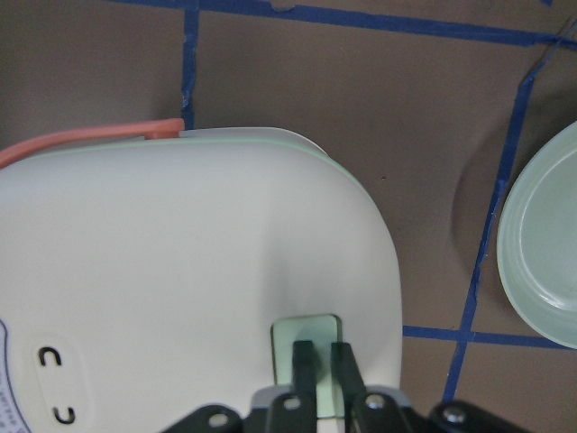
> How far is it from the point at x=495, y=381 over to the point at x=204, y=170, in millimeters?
346
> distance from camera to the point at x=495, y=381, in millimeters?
369
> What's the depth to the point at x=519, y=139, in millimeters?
313
